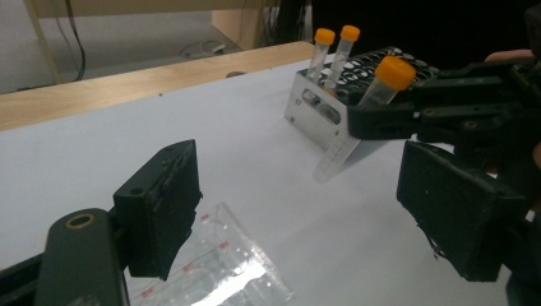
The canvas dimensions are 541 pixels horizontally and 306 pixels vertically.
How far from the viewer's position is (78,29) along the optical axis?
1805mm

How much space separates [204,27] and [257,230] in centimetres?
227.2

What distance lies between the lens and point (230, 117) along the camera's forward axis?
0.373 metres

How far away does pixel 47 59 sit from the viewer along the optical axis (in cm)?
128.3

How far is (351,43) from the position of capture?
341mm

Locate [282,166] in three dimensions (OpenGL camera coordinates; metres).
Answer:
(0.016, -0.017, -0.328)

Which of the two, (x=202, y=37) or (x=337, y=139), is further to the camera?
(x=202, y=37)

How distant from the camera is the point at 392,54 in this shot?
452mm

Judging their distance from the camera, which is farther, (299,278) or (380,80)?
(299,278)

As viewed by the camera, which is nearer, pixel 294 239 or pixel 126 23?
pixel 294 239

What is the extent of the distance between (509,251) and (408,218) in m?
0.266

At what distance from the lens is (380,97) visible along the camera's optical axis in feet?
0.564

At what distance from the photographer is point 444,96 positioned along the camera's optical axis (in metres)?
0.183

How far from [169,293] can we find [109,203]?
14.2 centimetres

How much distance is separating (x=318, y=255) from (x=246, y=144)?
0.507 feet

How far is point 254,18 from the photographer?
178.6cm

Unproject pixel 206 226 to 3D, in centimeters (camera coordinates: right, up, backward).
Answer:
(-4.1, -4.8, -18.1)
